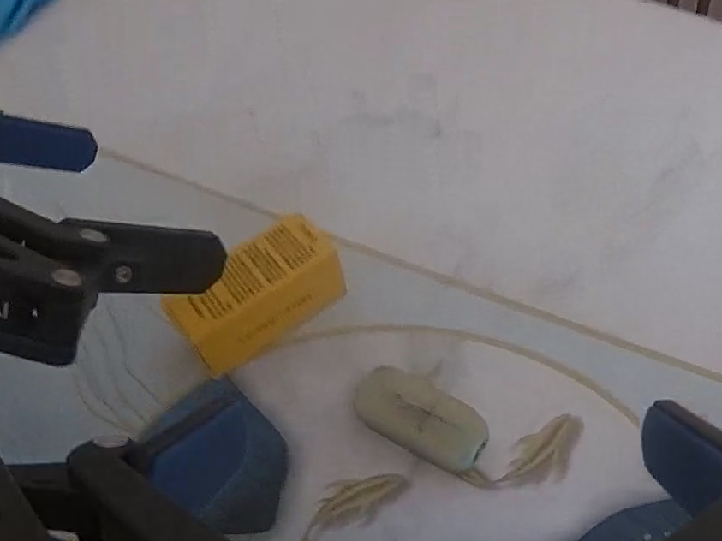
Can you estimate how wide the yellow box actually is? Around 4.0 cm
